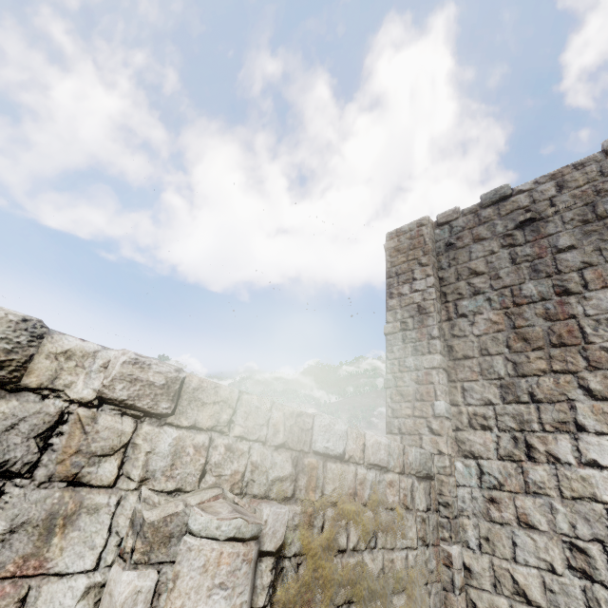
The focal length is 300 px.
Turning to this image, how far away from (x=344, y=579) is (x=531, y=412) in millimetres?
4171

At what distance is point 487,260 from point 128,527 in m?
7.74

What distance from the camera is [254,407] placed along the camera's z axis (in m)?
3.16

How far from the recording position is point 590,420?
15.6ft

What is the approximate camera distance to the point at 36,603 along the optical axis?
1775mm

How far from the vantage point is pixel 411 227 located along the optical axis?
859 cm

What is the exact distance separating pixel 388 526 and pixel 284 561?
6.50ft

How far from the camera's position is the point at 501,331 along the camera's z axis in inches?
244

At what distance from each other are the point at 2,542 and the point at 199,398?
139 centimetres

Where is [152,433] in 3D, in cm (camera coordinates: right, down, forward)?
(-121, 103, 242)

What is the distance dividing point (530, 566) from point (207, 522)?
531 cm

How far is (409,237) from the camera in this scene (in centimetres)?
848

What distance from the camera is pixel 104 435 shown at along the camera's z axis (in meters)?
2.20

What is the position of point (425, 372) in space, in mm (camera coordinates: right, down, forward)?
(2632, 1497, 6605)

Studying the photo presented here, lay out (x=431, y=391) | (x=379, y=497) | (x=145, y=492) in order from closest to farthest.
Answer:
(x=145, y=492) < (x=379, y=497) < (x=431, y=391)

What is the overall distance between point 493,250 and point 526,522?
17.2 ft

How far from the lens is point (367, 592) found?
3.65 m

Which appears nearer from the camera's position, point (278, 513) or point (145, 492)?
point (145, 492)

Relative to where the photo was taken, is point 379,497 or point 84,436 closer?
point 84,436

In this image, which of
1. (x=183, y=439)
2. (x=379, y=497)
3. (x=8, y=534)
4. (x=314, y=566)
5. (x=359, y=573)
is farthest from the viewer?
(x=379, y=497)

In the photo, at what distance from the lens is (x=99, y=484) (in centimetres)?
211

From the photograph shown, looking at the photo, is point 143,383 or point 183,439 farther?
point 183,439

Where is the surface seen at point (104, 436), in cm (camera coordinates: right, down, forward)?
(-144, 96, 220)
